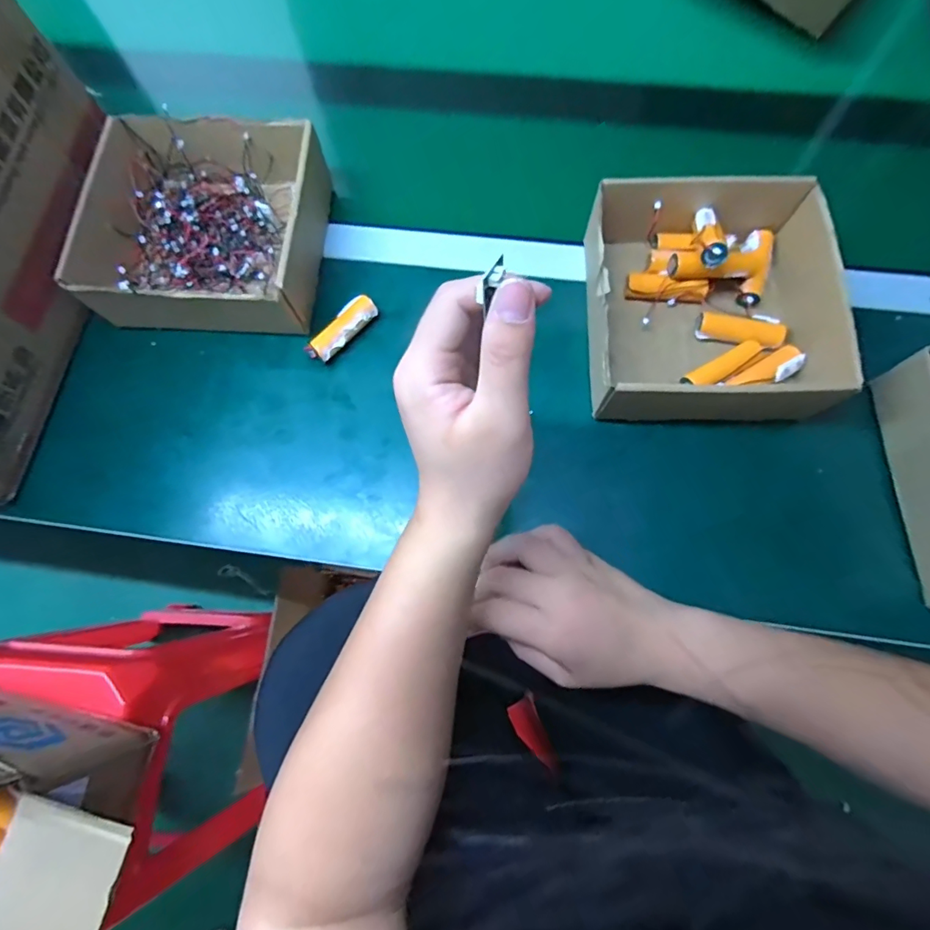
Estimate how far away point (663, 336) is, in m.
0.38
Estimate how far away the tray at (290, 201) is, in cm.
45.3
